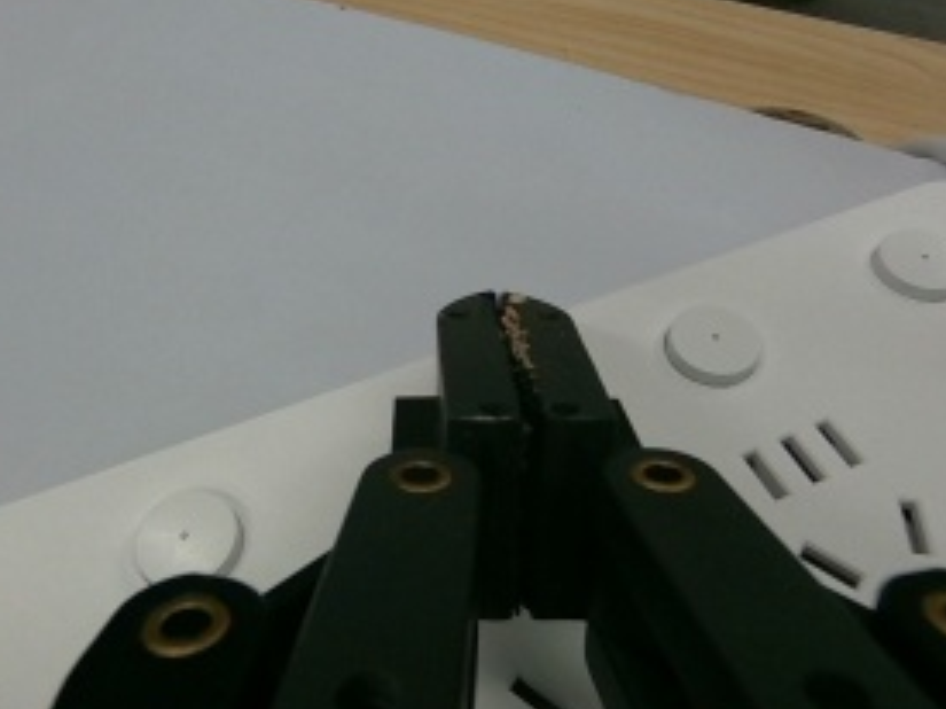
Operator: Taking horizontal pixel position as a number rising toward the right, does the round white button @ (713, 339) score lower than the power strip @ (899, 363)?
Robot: yes
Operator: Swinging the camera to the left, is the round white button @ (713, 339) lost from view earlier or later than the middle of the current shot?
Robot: earlier
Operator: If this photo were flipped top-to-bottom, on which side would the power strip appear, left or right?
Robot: right
